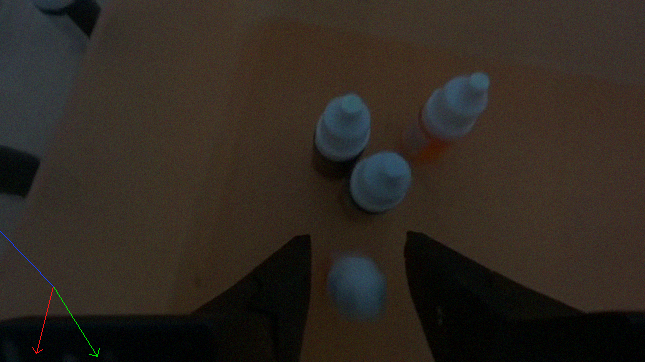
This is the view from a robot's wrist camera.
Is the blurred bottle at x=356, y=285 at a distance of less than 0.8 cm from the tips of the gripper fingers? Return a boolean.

false

